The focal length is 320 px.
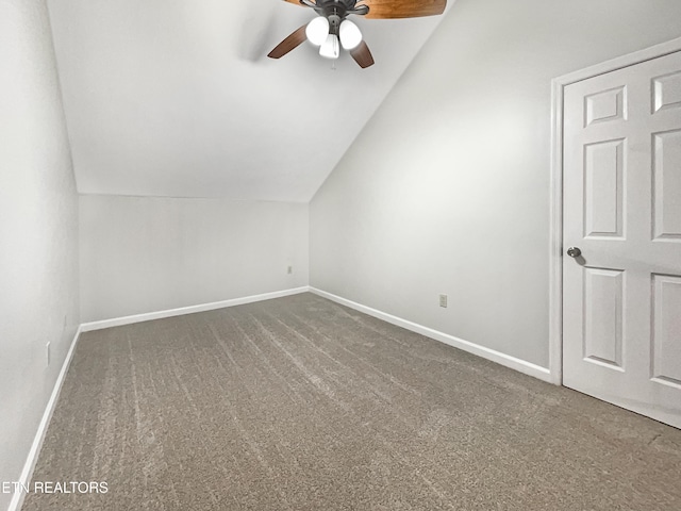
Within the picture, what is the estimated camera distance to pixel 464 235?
268 cm

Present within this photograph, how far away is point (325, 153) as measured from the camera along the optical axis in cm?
397

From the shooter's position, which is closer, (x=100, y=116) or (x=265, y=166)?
(x=100, y=116)

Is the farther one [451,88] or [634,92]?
[451,88]

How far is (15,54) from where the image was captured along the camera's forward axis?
4.36 ft

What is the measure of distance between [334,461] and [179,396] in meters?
1.14

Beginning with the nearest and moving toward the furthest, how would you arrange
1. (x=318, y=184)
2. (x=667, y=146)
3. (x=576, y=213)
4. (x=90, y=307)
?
(x=667, y=146)
(x=576, y=213)
(x=90, y=307)
(x=318, y=184)

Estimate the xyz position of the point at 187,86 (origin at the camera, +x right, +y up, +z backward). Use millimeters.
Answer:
(-1257, 1388, -2621)

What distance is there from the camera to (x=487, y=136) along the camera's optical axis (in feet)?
8.05

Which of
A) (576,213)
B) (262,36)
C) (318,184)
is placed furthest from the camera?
(318,184)

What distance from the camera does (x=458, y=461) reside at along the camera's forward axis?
4.75 ft

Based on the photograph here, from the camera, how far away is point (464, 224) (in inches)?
105

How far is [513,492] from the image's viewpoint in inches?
50.3

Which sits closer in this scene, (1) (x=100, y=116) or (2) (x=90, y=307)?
(1) (x=100, y=116)

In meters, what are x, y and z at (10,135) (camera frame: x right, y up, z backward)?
(-1.29, 0.47, -1.24)

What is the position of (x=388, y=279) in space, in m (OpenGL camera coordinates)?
(0.53, -0.26, -3.49)

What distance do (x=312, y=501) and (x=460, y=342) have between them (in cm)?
189

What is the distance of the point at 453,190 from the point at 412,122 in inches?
33.7

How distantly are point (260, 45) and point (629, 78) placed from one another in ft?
8.03

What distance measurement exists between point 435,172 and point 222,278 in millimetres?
2932

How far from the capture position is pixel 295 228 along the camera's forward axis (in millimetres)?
4859

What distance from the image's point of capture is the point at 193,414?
5.96ft

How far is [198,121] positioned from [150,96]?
1.40ft
